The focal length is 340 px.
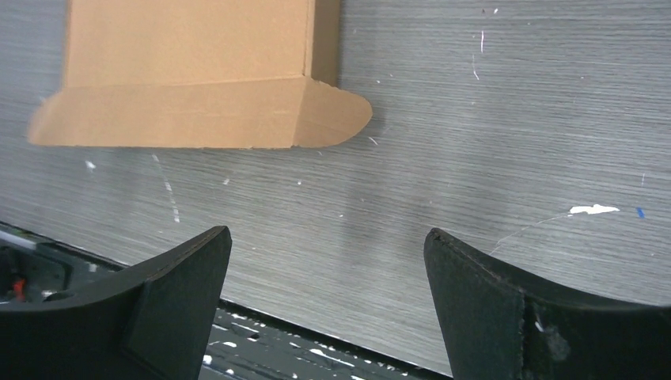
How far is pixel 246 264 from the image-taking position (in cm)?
33.1

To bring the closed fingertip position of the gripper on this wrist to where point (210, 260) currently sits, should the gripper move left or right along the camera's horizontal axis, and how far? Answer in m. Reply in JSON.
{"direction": "left", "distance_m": 0.041}

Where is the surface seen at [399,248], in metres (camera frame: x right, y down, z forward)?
(0.057, 0.045, 0.285)

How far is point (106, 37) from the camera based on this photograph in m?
0.310

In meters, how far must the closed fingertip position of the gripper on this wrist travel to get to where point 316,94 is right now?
0.130

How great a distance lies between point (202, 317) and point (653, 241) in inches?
11.35

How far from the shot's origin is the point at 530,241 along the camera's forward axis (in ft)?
0.836

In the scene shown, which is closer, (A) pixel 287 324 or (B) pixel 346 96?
(B) pixel 346 96

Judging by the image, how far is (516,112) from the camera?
259 mm

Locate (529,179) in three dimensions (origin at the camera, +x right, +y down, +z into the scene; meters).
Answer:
(0.149, -0.011, 0.256)

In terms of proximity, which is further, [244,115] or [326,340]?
[326,340]

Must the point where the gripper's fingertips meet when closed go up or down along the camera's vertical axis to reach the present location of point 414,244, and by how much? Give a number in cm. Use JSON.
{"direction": "down", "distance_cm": 2.3}

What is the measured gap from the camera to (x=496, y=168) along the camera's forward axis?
0.863ft

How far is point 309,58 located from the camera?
0.249 metres

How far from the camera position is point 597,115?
24.2 cm

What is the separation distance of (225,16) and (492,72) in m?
0.215

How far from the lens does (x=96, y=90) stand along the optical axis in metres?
0.309

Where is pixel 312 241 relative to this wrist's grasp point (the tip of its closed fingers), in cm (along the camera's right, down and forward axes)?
(-1.4, 2.4, 16.0)

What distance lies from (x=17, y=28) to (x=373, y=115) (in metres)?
0.492

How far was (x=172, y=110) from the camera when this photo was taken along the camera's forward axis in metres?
0.272

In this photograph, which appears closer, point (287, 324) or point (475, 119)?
point (475, 119)

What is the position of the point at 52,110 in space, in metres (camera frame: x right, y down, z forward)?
(-0.262, -0.079, 0.317)

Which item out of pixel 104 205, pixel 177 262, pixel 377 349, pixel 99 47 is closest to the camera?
pixel 177 262

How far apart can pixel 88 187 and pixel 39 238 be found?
0.106 meters

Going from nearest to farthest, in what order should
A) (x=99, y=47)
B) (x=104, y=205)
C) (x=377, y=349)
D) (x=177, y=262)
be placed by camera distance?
(x=177, y=262) → (x=377, y=349) → (x=99, y=47) → (x=104, y=205)

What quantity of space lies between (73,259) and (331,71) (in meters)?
0.375

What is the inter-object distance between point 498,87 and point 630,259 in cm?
15.3
